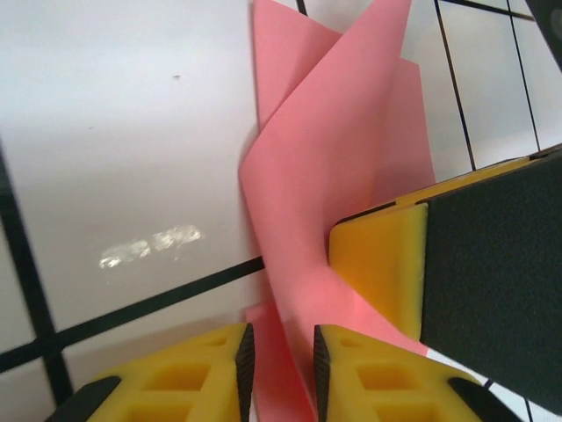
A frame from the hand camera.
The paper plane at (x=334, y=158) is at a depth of 126 millimetres.
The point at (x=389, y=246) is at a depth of 90 millimetres.
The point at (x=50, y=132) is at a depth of 78 millimetres.
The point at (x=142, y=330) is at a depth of 85 millimetres.
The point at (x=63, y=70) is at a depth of 81 millimetres.
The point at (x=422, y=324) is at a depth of 86 millimetres.
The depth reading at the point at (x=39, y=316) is 74 millimetres.
